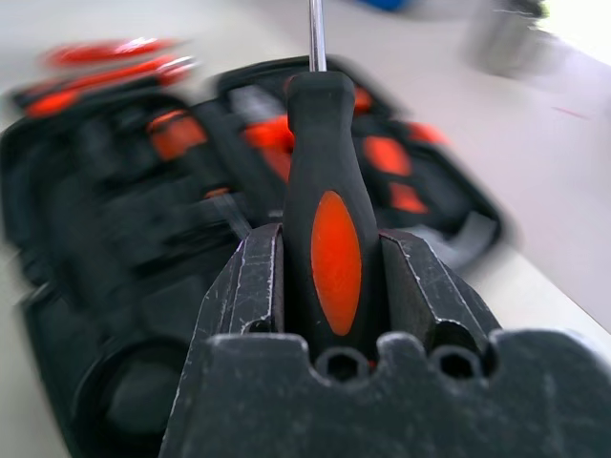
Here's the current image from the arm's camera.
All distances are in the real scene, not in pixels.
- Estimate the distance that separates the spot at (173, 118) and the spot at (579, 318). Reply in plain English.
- The direct distance between the spot at (173, 118) and the spot at (579, 318) works out to 32.7 cm.
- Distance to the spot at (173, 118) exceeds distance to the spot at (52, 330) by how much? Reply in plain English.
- Taking the spot at (52, 330) as the reference, the spot at (173, 118) is farther away by 9.9 cm.
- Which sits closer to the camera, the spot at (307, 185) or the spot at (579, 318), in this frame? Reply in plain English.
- For the spot at (307, 185) versus the spot at (579, 318), closer to the camera is the spot at (307, 185).
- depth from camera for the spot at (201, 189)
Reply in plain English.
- Seen from the camera, the spot at (201, 189) lies at a depth of 25.1 cm.
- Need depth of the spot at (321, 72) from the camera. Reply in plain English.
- Seen from the camera, the spot at (321, 72) lies at a depth of 9.8 cm.
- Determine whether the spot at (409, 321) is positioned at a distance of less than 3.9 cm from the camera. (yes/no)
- No
